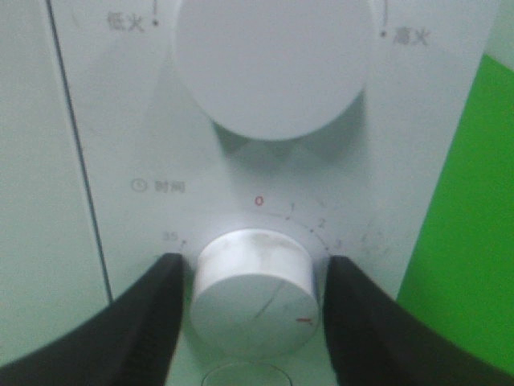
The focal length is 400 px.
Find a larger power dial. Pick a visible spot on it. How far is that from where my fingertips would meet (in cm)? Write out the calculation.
Where the fingertips would meet: pixel (258, 283), depth ≈ 12.0 cm
Larger power dial: pixel (273, 65), depth ≈ 7.3 cm
Ahead = object depth − fingertip depth = 7.3 − 12.0 = -4.7 cm
Right of the fingertips ≈ 0.3 cm
Down from the fingertips ≈ -5.2 cm
Total distance = √(ahead² + right² + down²) = √((-4.7)² + 0.3² + (-5.2)²) = 7.0 cm
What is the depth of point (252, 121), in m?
0.079
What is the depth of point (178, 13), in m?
0.069
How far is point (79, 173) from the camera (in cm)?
10.3
